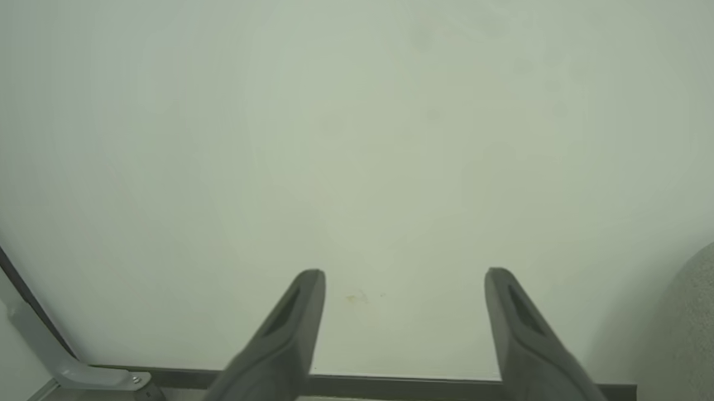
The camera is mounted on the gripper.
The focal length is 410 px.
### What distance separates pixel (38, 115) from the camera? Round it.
65 cm.

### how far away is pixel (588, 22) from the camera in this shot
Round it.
37 cm.

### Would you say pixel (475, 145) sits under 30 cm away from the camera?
No.

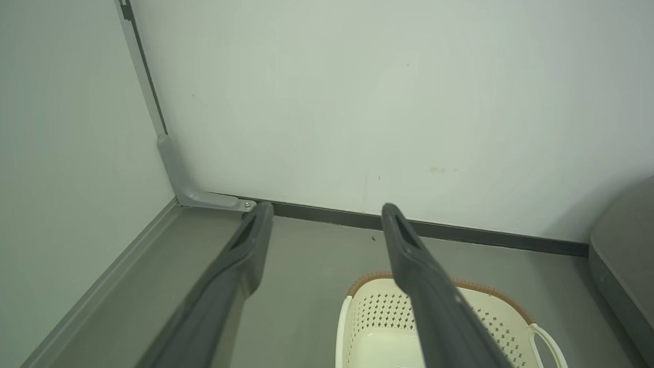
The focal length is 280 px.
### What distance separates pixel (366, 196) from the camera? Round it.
69 cm.

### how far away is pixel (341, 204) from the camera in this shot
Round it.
72 cm.

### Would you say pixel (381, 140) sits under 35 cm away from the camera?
No.

